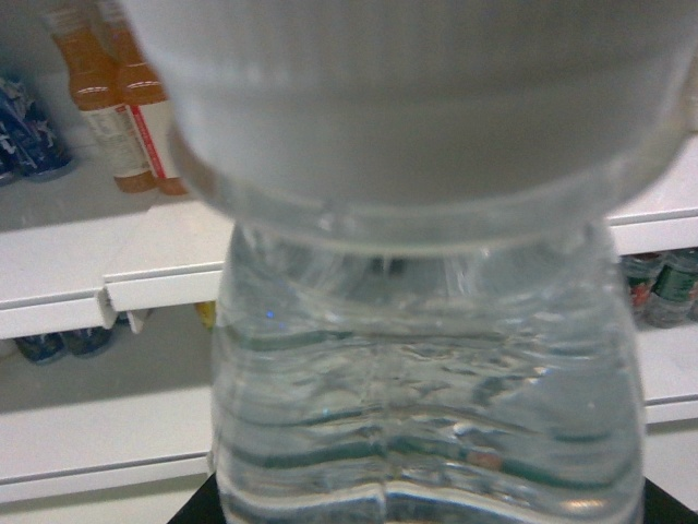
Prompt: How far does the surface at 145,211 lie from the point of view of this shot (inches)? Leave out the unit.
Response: 20.1

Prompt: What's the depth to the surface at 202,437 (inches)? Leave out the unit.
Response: 23.9

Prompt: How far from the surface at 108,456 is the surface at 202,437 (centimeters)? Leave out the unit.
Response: 13.1

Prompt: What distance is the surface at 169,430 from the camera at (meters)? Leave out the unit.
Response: 0.623

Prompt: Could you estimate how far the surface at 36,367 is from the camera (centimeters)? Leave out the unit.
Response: 75.1

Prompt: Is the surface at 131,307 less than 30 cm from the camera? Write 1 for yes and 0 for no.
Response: 0

